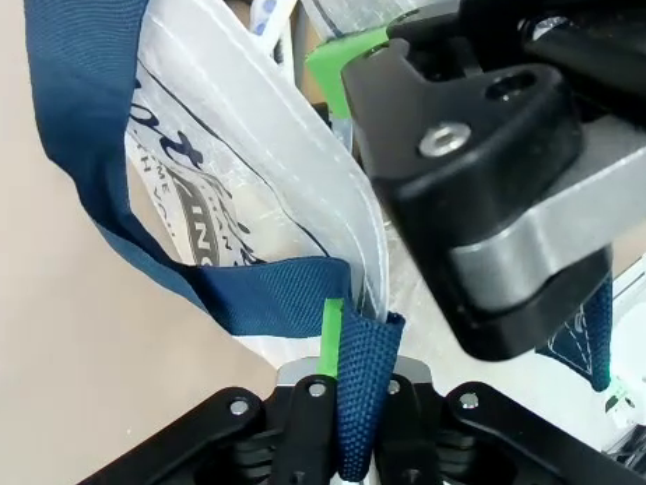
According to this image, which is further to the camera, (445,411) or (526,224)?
(445,411)

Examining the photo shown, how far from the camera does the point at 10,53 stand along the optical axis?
0.983ft

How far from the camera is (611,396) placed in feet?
2.168

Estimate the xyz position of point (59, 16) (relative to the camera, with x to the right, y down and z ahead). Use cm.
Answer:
(-5.7, -4.8, 9.1)

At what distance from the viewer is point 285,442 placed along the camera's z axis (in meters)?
0.095

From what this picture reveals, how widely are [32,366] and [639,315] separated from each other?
2.509 ft

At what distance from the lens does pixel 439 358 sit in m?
0.430

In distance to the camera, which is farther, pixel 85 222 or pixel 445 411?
pixel 85 222

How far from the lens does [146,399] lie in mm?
377

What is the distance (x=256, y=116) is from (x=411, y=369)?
73mm

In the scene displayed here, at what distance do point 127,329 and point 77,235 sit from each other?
79 millimetres

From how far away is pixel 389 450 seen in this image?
0.093 m

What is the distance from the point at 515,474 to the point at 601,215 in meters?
0.068

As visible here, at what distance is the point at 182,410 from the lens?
1.265 ft

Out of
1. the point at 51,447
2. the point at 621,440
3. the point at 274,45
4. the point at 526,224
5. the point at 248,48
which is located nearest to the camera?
the point at 526,224

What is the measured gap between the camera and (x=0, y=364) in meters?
0.343

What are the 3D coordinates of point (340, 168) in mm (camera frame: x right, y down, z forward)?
(4, -16, 112)

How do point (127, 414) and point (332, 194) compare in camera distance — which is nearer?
point (332, 194)

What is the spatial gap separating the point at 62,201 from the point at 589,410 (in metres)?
0.756

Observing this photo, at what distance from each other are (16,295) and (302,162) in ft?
1.069

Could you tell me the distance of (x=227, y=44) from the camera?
9.6 cm

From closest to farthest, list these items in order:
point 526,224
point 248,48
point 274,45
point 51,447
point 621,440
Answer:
point 526,224
point 248,48
point 274,45
point 51,447
point 621,440

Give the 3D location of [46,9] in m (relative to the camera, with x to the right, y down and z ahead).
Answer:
(-0.061, -0.049, 0.090)
